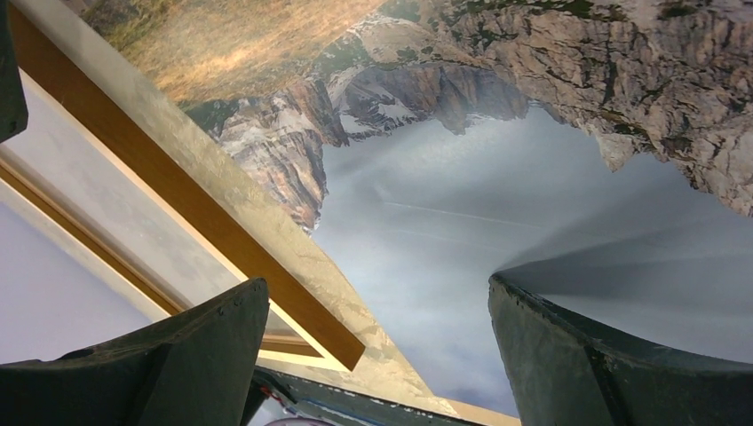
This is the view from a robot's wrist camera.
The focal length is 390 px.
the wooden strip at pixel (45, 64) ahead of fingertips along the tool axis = 10.1 centimetres.
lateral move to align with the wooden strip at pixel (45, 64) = Left: 16.4 centimetres.
